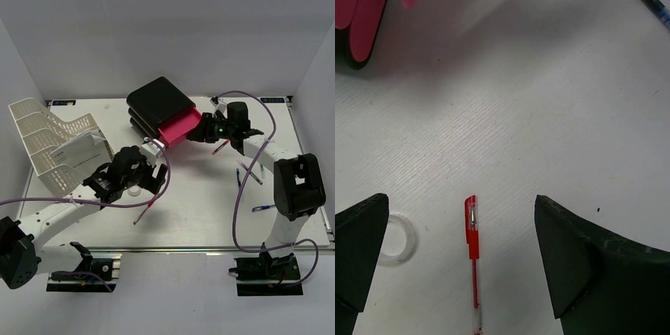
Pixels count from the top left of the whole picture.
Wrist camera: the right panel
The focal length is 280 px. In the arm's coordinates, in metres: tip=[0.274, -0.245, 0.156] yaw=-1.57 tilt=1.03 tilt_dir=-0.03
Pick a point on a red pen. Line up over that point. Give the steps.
Red pen: at (474, 265)
Going straight down, the gripper lands at: (460, 205)
Error right in the picture ~ 0.016 m
Error up in the picture ~ -0.063 m
Picture right, in the arm's axes = (cos(yaw), sin(yaw)) = (cos(-1.57), sin(-1.57)) = (0.001, -1.000)
Picture up, in the arm's axes = (-sin(yaw), cos(yaw)) = (1.000, 0.001)
Move = error right * picture right + error up * picture up = 0.016 * (0.001, -1.000) + (-0.063) * (1.000, 0.001) = (-0.063, -0.016) m
Goal = tip + move = (0.274, -0.245) + (-0.063, -0.016) = (0.211, -0.261) m
Distance to move = sqrt((-0.063)**2 + (-0.016)**2) = 0.065 m
Lined up to begin with (within 0.02 m)? 0.065 >= 0.02, so no
